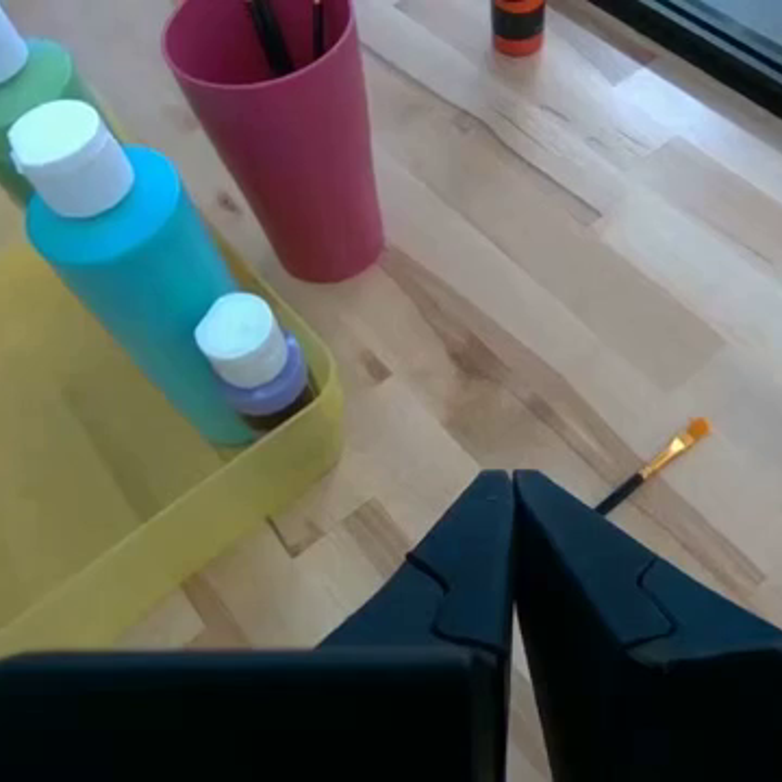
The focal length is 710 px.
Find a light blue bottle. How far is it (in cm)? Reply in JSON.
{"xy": [116, 226], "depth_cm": 21.0}
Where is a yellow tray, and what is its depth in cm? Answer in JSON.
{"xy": [18, 496], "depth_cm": 32.4}
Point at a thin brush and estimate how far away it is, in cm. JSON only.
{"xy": [700, 426], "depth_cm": 31.5}
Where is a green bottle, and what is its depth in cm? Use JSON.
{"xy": [14, 74], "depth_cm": 24.6}
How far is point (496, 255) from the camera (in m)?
0.372
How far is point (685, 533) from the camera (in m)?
0.294
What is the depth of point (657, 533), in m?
0.295
